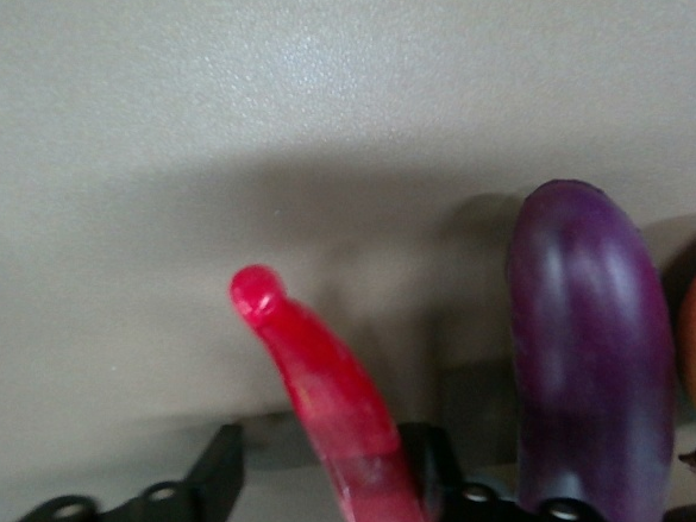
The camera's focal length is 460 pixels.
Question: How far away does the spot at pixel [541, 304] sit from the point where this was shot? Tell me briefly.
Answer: I'd estimate 11.3 cm.

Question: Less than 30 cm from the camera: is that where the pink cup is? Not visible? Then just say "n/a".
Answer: n/a

